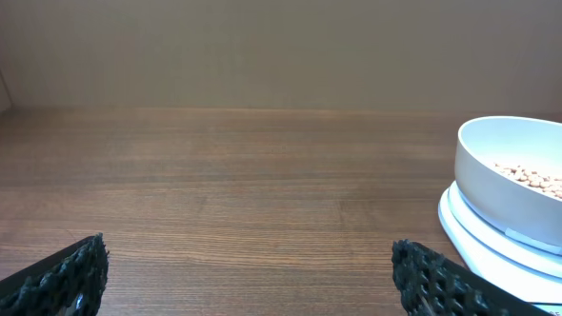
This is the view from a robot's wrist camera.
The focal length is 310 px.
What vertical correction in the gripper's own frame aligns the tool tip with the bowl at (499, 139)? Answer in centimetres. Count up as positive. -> -7.6
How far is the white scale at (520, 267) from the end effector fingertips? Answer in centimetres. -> 29.0
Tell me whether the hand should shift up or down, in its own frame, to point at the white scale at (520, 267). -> down
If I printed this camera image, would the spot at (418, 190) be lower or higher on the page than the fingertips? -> higher
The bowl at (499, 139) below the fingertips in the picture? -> no
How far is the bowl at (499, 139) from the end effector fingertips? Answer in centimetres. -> 37.7
